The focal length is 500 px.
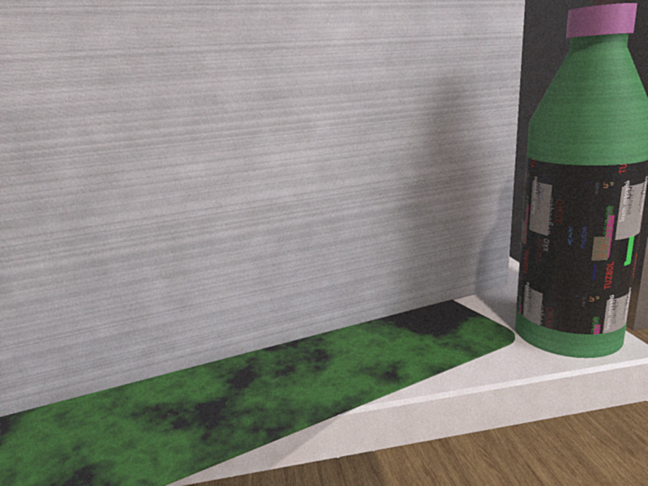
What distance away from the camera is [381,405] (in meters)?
0.25

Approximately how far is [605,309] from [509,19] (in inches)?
7.21

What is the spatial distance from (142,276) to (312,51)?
0.15 m

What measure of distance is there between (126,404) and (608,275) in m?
0.26

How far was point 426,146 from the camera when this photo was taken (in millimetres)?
315

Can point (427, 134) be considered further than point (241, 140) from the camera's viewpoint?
Yes

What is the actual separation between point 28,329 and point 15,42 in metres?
0.14

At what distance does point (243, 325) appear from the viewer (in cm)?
30.0

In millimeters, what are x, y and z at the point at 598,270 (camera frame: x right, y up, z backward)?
(143, -14, -263)

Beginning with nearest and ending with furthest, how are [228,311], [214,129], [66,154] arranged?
[66,154] → [214,129] → [228,311]

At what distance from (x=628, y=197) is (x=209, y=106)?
21.7 cm

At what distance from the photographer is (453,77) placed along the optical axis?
0.31 meters

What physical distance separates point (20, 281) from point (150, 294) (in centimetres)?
6.1

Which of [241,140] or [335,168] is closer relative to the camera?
[241,140]

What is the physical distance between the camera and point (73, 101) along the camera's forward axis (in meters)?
0.23

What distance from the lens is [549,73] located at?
1685 mm

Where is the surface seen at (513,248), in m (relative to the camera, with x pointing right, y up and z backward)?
(0.701, -0.020, -1.868)

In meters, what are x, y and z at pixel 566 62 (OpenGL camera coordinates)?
(0.124, 0.092, -0.257)

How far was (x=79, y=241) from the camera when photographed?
25.2 cm

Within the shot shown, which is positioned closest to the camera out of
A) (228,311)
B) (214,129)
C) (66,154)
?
(66,154)

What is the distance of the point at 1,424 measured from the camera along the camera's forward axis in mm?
255

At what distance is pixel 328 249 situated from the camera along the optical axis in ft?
1.01

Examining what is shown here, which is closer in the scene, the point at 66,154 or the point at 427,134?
the point at 66,154
